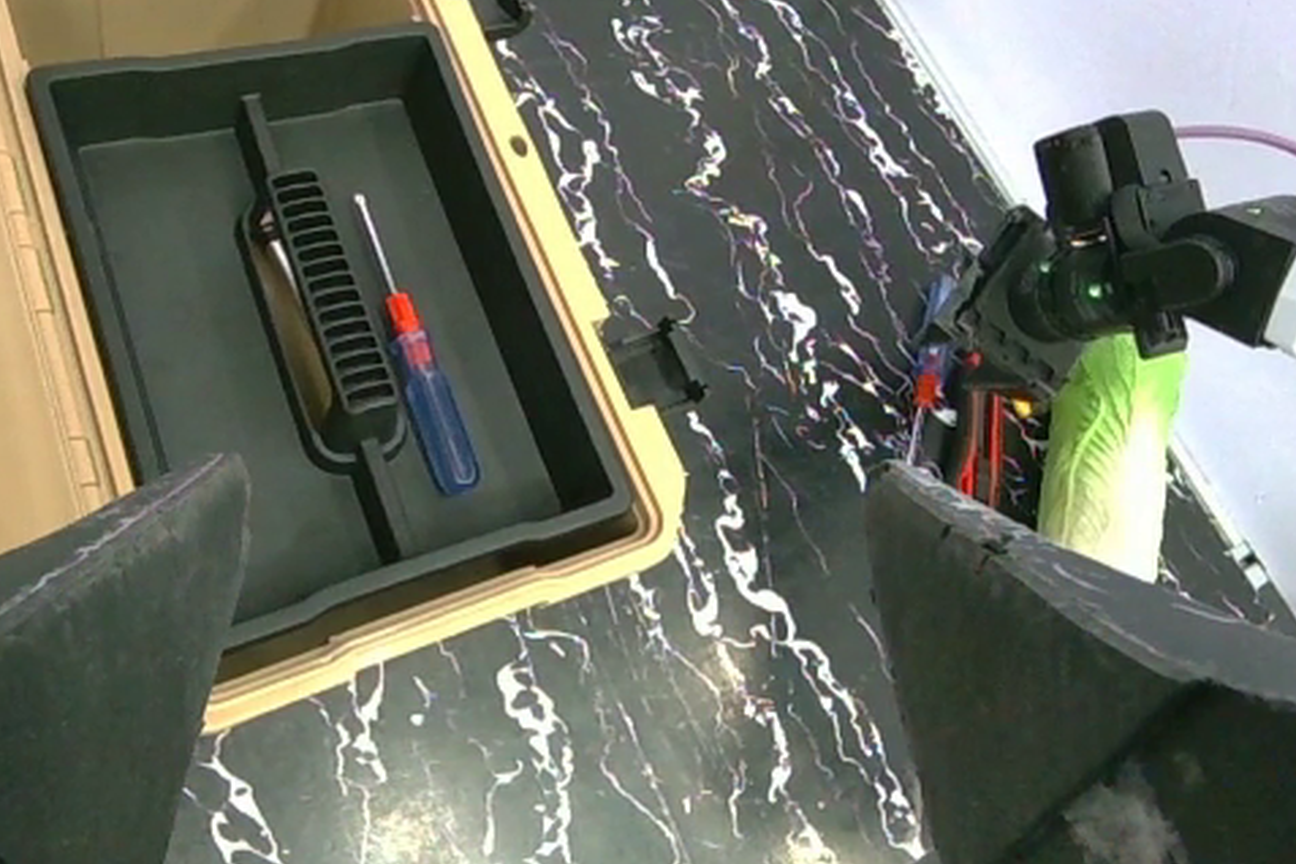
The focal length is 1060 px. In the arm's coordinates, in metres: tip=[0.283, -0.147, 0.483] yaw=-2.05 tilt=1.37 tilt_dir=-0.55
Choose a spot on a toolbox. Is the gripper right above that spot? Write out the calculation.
Toolbox: pixel (12, 93)
Going straight down, the gripper lands at: (281, 791)
Gap right in the picture ≈ -0.167 m
Gap up in the picture ≈ 0.268 m
Picture right, in the arm's axes = (cos(yaw), sin(yaw)) = (cos(-2.05), sin(-2.05)) = (-0.461, -0.887)
Picture up, in the arm's axes = (-sin(yaw), cos(yaw)) = (0.887, -0.461)
Move = gap right · picture right + gap up · picture up = -0.167 · (-0.461, -0.887) + 0.268 · (0.887, -0.461) = (0.315, 0.025) m
Target = tip + move = (0.283, -0.147) + (0.315, 0.025) = (0.598, -0.122) m
Length of the move = √(0.315² + 0.025²) = 0.316 m
Lined up (within 0.02 m)? 0.316 ≥ 0.02, so no
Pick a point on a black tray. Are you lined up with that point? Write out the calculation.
Black tray: pixel (158, 183)
Going straight down, the gripper lands at: (281, 791)
Gap right in the picture ≈ -0.104 m
Gap up in the picture ≈ 0.266 m
Picture right, in the arm's axes = (cos(yaw), sin(yaw)) = (cos(-2.05), sin(-2.05)) = (-0.461, -0.887)
Picture up, in the arm's axes = (-sin(yaw), cos(yaw)) = (0.887, -0.461)
Move = gap right · picture right + gap up · picture up = -0.104 · (-0.461, -0.887) + 0.266 · (0.887, -0.461) = (0.284, -0.030) m
Target = tip + move = (0.283, -0.147) + (0.284, -0.030) = (0.567, -0.177) m
Length of the move = √(0.284² + (-0.030)²) = 0.286 m
Lined up (within 0.02 m)? 0.286 ≥ 0.02, so no
